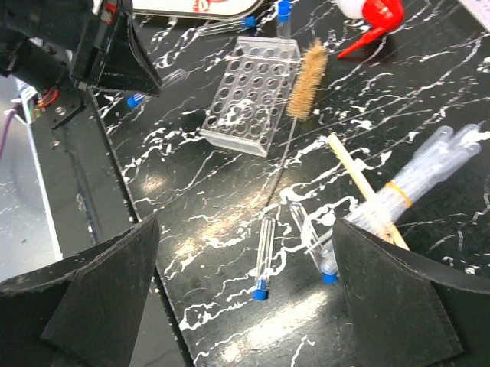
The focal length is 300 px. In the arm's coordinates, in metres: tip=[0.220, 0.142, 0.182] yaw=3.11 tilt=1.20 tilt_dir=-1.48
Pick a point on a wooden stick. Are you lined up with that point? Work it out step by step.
Wooden stick: pixel (368, 193)
Going straight down, the gripper lands at: (299, 255)
Error right in the picture ≈ 0.073 m
Error up in the picture ≈ 0.054 m
Picture right, in the arm's axes = (cos(yaw), sin(yaw)) = (cos(3.11), sin(3.11)) = (-1.000, 0.032)
Picture up, in the arm's axes = (-sin(yaw), cos(yaw)) = (-0.032, -1.000)
Move = error right × picture right + error up × picture up = 0.073 × (-1.000, 0.032) + 0.054 × (-0.032, -1.000) = (-0.075, -0.052) m
Goal = tip + move = (0.220, 0.142) + (-0.075, -0.052) = (0.145, 0.090) m
Distance to move = √((-0.075)² + (-0.052)²) = 0.091 m
Lined up (within 0.02 m)? 0.091 ≥ 0.02, so no
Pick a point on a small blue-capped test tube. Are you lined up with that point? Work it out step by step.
Small blue-capped test tube: pixel (228, 26)
Going straight down, the gripper lands at: (299, 255)
Error right in the picture ≈ -0.076 m
Error up in the picture ≈ 0.314 m
Picture right, in the arm's axes = (cos(yaw), sin(yaw)) = (cos(3.11), sin(3.11)) = (-1.000, 0.032)
Picture up, in the arm's axes = (-sin(yaw), cos(yaw)) = (-0.032, -1.000)
Move = error right × picture right + error up × picture up = -0.076 × (-1.000, 0.032) + 0.314 × (-0.032, -1.000) = (0.066, -0.316) m
Goal = tip + move = (0.220, 0.142) + (0.066, -0.316) = (0.286, -0.174) m
Distance to move = √(0.066² + (-0.316)²) = 0.323 m
Lined up (within 0.02 m)? 0.323 ≥ 0.02, so no
